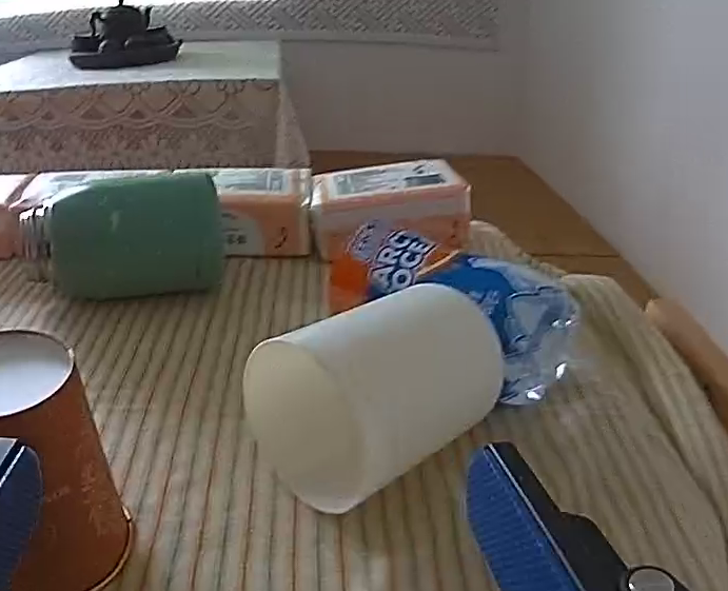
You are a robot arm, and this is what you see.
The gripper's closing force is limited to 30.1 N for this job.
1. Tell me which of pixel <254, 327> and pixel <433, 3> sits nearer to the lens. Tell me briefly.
Pixel <254, 327>.
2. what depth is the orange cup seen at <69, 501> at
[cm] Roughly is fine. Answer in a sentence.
I'd say 19 centimetres.
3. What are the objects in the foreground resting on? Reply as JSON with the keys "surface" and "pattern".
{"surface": "cloth", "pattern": "striped"}
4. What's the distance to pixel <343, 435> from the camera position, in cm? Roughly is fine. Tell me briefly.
Around 23 centimetres.
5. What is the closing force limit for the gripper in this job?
The gripper's closing force is limited to 30.1 N.
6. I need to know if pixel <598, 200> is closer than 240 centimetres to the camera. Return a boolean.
True
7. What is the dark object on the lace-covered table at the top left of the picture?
A teapot on a tray
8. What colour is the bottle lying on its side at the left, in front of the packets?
Green
